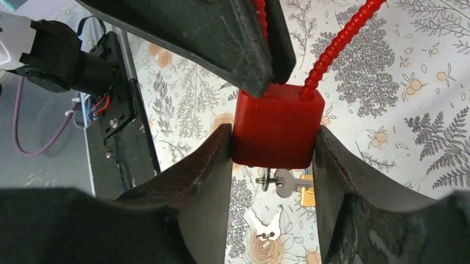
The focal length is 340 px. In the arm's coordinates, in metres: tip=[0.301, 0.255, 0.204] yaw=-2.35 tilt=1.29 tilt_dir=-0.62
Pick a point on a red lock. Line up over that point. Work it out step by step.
Red lock: at (278, 118)
Spot straight below the gripper: (273, 132)
Gap right in the picture ~ 0.011 m
Gap up in the picture ~ 0.000 m
Picture right, in the arm's axes = (cos(yaw), sin(yaw)) = (cos(-2.35), sin(-2.35)) = (-0.703, -0.711)
Picture up, in the arm's axes = (-sin(yaw), cos(yaw)) = (0.711, -0.703)
Move = gap right * picture right + gap up * picture up = 0.011 * (-0.703, -0.711) + 0.000 * (0.711, -0.703) = (-0.008, -0.008) m
Goal = tip + move = (0.301, 0.255) + (-0.008, -0.008) = (0.293, 0.247) m
Length of the move = sqrt((-0.008)**2 + (-0.008)**2) = 0.011 m
Lined up to begin with (within 0.02 m)? 0.011 < 0.02, so yes
